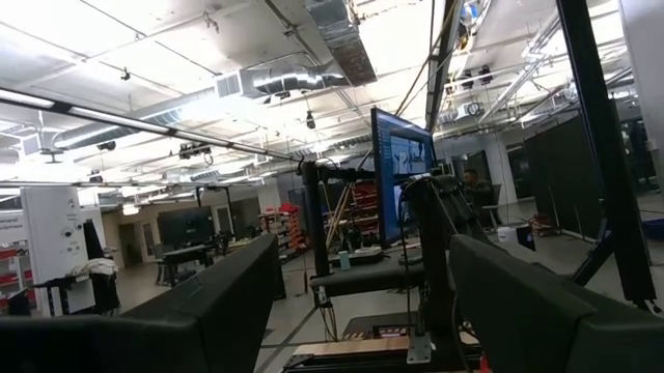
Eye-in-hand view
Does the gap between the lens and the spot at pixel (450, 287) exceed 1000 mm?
No
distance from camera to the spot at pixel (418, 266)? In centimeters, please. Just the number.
101.0
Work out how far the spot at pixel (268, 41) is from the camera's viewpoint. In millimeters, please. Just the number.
3448
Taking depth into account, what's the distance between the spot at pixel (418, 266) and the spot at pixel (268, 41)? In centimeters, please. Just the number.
314.8
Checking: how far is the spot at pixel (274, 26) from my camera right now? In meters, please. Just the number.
3.242
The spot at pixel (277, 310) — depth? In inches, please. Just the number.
153.9
